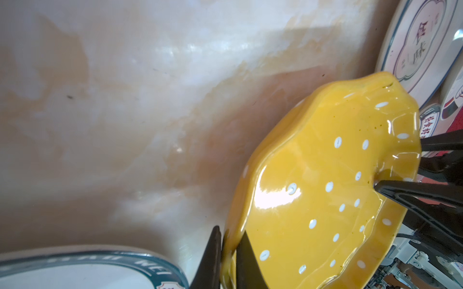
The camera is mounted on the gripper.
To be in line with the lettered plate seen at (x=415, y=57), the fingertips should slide 17.4 cm to the right.
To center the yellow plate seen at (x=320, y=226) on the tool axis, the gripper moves 8.3 cm to the right and 3.8 cm down.
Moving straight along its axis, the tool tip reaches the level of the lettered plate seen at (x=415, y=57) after 10.1 cm.
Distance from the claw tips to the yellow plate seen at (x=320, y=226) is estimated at 9.7 cm.
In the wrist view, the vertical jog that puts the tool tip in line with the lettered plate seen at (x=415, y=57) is 8.5 cm up.
